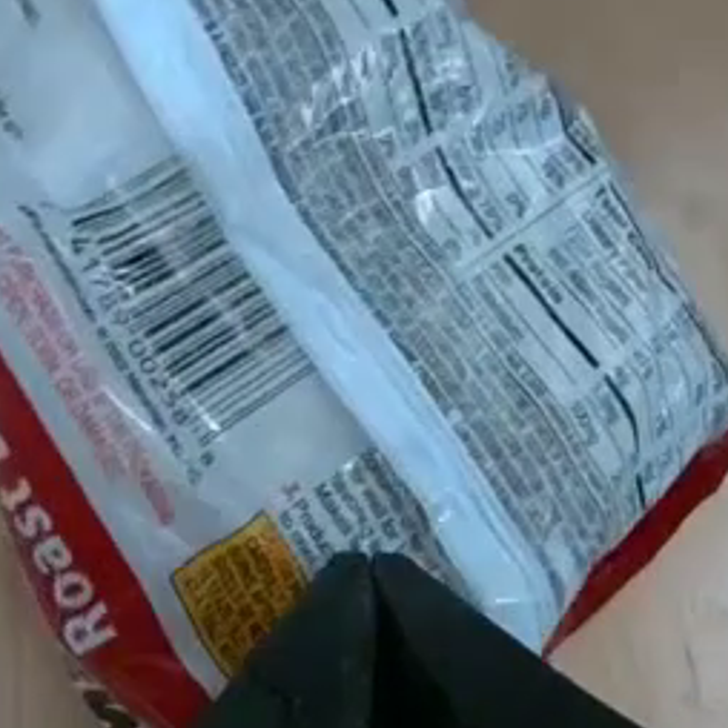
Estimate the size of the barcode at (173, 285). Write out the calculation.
Real span: about 2.9 cm
Endpoints: (113, 191), (253, 411)
Span in pixels = sqrt((253 - 113)^2 + (411 - 191)^2) = 261 px
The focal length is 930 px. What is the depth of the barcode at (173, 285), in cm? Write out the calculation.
Distance = focal length * real span / span in pixels = 930 * 2.9 / 261 = 10.3 cm
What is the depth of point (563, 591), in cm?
11.2
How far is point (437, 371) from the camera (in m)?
0.112
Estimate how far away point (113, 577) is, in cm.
10.3
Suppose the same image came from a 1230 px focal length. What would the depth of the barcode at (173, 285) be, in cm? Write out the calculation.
Distance = focal length * real span / span in pixels = 1230 * 2.9 / 261 = 13.7 cm
